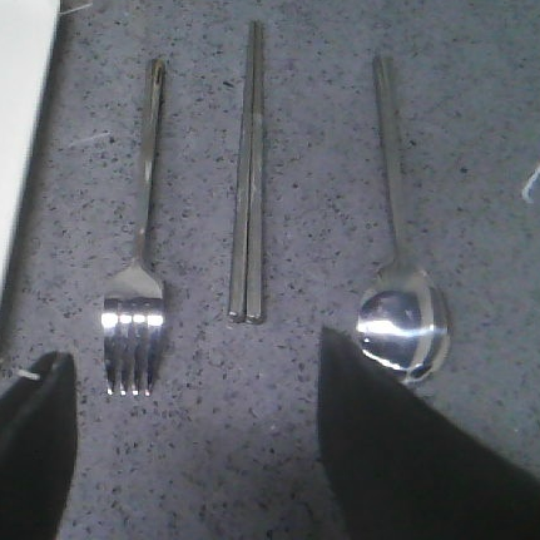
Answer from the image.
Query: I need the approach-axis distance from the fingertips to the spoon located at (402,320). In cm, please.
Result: Around 12.9 cm.
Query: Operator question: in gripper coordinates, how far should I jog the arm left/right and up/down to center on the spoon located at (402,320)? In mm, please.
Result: 84 mm to the right and 56 mm down.
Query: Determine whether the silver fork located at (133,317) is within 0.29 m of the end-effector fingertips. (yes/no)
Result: Yes.
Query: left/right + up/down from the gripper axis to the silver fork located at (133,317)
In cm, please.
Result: 2.7 cm to the left and 5.4 cm down.
